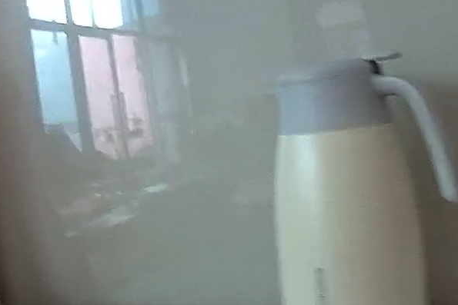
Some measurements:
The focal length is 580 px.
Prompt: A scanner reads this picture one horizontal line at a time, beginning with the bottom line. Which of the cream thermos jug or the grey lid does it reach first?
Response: the cream thermos jug

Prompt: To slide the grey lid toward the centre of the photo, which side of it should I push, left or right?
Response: right

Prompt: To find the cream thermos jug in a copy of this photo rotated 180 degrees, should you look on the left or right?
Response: left

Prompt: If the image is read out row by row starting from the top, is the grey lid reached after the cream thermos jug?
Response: no

